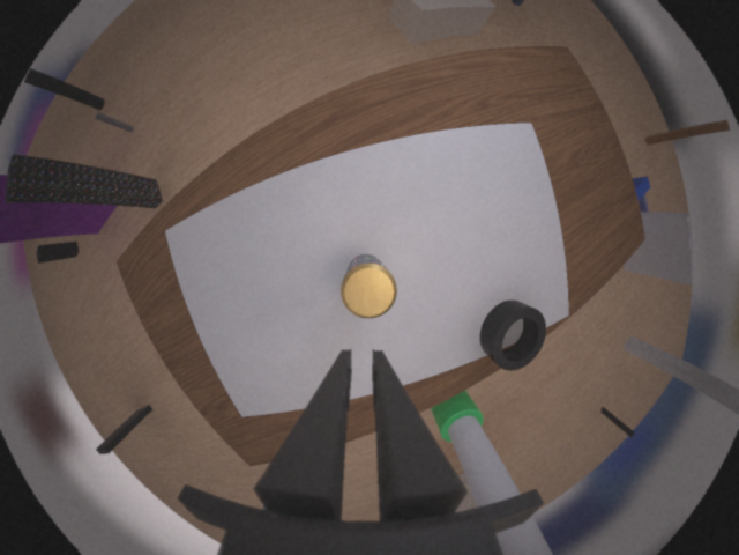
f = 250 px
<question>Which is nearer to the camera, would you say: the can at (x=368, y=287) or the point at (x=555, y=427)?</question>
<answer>The can at (x=368, y=287).</answer>
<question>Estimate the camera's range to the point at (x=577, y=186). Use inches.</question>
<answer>Approximately 13.7in.</answer>
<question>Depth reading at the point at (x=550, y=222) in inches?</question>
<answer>Approximately 14.0in.</answer>
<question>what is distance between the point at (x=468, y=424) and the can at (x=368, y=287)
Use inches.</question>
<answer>Approximately 13.3in.</answer>
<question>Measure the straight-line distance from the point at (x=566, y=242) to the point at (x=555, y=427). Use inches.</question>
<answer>Approximately 89.1in.</answer>
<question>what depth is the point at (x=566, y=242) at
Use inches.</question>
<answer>Approximately 14.3in.</answer>
